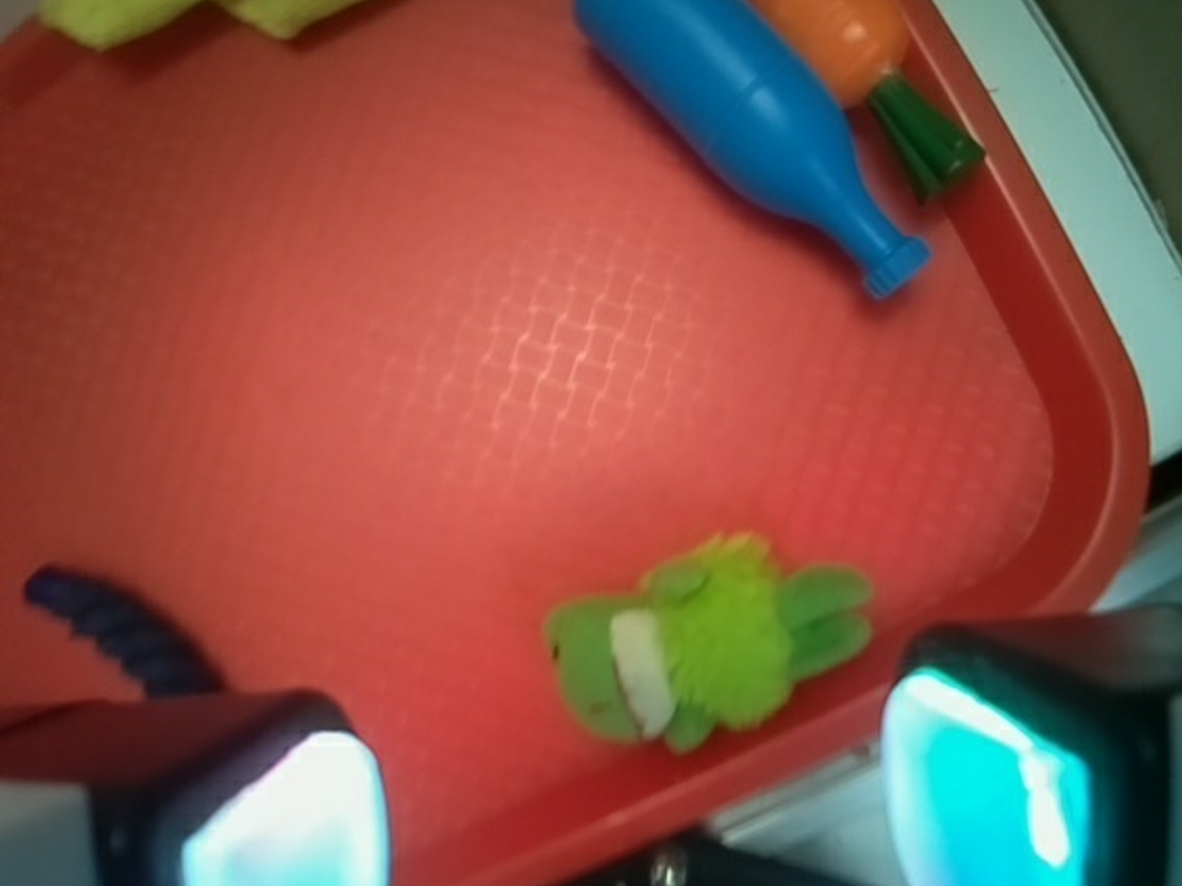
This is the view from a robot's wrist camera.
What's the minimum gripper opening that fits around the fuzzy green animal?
approximately 4.4 cm

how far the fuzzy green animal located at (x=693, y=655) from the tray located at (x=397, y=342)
approximately 11.6 cm

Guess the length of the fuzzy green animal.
approximately 7.4 cm

